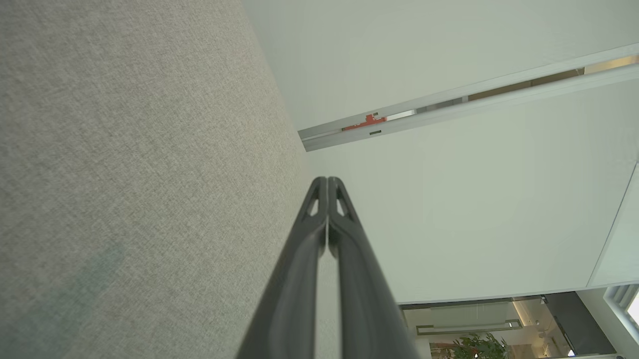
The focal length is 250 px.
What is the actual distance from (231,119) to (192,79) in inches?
2.05

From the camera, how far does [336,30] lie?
2.005 feet

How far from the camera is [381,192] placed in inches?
33.58

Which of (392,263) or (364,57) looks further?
(392,263)

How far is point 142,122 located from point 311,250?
157 millimetres

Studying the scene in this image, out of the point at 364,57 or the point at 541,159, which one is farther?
the point at 541,159

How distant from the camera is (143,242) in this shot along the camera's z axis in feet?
0.475

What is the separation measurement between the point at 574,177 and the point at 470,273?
53.7 cm

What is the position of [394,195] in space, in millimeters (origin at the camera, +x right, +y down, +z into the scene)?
(262, 89, 853)

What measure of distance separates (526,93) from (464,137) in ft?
0.616

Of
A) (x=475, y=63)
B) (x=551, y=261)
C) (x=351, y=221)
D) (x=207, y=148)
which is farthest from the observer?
(x=551, y=261)

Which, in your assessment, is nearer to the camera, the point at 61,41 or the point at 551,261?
the point at 61,41

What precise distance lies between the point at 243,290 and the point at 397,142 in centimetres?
64.5

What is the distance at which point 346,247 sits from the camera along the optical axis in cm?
6.9

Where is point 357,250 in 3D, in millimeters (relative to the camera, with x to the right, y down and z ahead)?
(10, 22, 66)

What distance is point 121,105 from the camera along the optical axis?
14.7cm

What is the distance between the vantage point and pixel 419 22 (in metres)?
0.576

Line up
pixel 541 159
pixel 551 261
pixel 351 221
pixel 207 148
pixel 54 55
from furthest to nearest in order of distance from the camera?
pixel 551 261 > pixel 541 159 > pixel 207 148 > pixel 54 55 > pixel 351 221

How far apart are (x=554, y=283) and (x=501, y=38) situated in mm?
1091

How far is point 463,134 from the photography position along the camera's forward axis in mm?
709

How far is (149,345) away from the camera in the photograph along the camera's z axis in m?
0.138

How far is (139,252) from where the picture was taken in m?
0.142

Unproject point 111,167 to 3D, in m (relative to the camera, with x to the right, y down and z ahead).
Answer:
(-0.121, -0.001, 0.136)
